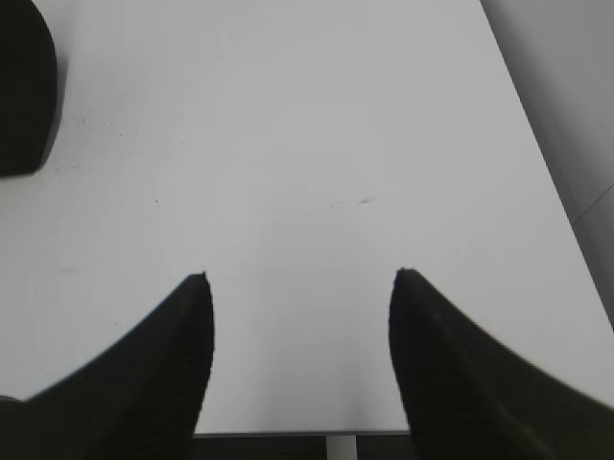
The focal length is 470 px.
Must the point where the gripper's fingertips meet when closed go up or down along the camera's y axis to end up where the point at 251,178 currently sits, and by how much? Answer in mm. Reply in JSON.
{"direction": "up", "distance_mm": 55}

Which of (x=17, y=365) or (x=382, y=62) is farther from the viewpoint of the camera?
(x=382, y=62)

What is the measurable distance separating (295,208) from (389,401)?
16.3cm

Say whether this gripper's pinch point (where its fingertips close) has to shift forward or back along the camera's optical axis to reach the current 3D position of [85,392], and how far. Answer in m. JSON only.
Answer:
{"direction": "back", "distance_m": 0.051}

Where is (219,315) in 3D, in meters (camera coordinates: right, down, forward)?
(-0.064, 0.074, 0.336)

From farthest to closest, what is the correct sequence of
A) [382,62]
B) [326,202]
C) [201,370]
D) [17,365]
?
[382,62] > [326,202] > [17,365] > [201,370]

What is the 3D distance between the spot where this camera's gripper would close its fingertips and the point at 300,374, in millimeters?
215

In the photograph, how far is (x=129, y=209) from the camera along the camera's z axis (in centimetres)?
37.8

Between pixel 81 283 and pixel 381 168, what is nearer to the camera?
pixel 81 283

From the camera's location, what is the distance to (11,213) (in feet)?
1.213

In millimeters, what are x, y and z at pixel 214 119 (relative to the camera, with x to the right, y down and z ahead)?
(-88, -87, 438)

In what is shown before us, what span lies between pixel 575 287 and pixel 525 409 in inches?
14.07

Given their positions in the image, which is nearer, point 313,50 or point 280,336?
point 280,336

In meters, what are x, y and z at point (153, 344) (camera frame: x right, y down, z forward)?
(-0.028, 0.024, 0.085)

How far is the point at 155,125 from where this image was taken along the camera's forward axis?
1.406ft

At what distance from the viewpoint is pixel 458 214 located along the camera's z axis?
400 mm

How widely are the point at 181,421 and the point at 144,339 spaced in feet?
0.063

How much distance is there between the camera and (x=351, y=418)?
307 mm

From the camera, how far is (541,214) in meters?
0.408

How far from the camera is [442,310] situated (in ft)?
0.317

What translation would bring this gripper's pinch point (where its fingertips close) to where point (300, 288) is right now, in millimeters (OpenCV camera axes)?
(-5, 32, 231)

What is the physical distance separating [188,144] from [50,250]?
14.0cm

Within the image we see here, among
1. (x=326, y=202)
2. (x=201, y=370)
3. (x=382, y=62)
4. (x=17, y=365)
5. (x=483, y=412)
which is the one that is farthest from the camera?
(x=382, y=62)

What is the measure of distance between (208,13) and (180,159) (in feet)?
0.669

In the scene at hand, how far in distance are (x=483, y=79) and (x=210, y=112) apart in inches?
11.16

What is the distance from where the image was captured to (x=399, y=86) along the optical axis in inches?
18.88

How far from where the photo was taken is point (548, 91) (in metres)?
0.504
